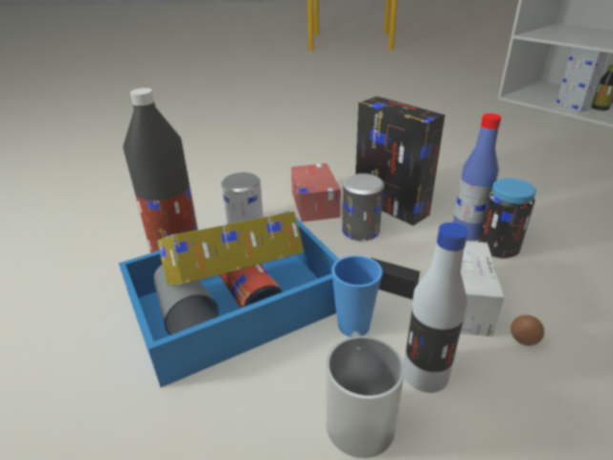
the mug at pixel (x=359, y=414) or the box at pixel (x=315, y=192) nearer to camera
Answer: mug
in the picture how much farther away the bottle at pixel (x=478, y=177) is than the cup at pixel (x=355, y=296)
Use cm. Roughly is fine. Just the number.
Answer: 18
Identify the one closer to the camera: the surface at (x=164, y=160) or the surface at (x=361, y=432).
Answer: surface at (x=361, y=432)
Compare the depth of the surface at (x=162, y=223) and the surface at (x=222, y=318); which is closer to the camera?
Answer: surface at (x=222, y=318)
